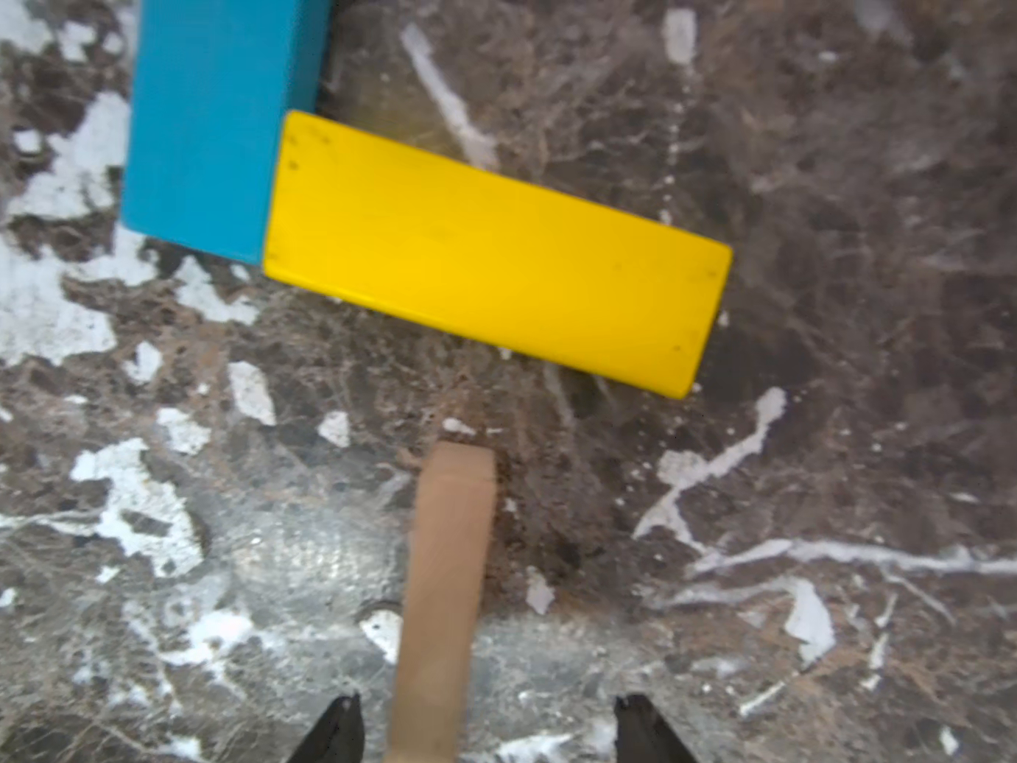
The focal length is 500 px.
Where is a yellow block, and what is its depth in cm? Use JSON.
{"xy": [484, 255], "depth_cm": 9.8}
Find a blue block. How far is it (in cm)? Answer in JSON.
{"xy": [229, 57], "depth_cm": 9.2}
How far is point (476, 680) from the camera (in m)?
0.133
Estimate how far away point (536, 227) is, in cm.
9.7
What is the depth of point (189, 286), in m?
0.114
